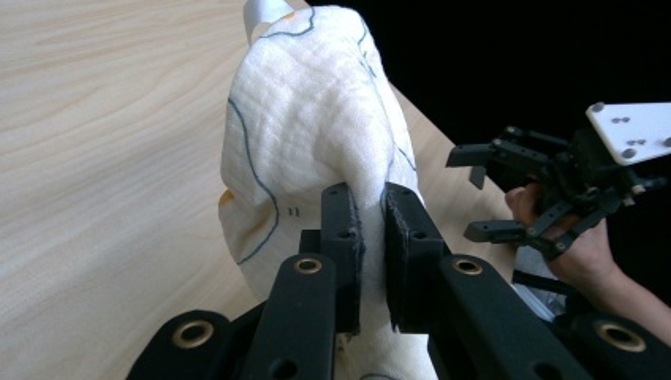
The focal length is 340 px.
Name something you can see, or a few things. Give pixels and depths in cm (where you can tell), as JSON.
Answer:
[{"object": "table", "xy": [102, 119], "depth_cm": 23.5}, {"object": "cloth", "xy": [309, 125]}]

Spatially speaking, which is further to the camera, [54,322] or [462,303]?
[54,322]

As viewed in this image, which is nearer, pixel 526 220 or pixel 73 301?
pixel 73 301

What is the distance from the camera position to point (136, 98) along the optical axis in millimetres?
258

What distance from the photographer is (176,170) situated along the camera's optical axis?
0.243 meters

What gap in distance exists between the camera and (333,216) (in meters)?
0.087

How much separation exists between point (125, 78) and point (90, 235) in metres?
0.132

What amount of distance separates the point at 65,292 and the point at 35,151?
0.090 meters

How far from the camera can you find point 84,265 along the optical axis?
0.614ft

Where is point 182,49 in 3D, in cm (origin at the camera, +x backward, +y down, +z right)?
(-30.9, -12.7, -13.8)

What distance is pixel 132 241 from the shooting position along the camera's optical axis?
0.205 metres

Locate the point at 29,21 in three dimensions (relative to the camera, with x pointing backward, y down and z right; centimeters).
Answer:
(-24.5, -12.1, -22.0)

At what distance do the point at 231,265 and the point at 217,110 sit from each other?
137mm

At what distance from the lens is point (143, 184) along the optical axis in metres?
0.226

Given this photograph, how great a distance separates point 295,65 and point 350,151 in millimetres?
30

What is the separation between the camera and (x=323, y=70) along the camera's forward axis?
99 mm

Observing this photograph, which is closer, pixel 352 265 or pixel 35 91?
pixel 352 265

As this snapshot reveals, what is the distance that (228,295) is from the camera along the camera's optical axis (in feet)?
0.710
